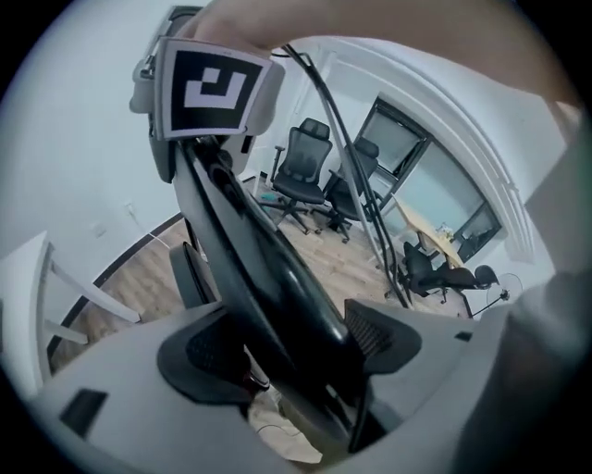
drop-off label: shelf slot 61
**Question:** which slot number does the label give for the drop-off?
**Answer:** slot 61

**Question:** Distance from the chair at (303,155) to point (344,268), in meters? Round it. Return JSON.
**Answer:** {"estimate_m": 1.3}

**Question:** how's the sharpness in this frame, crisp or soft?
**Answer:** a bit soft

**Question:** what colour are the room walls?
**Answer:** white

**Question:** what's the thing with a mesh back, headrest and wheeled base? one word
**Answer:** chair

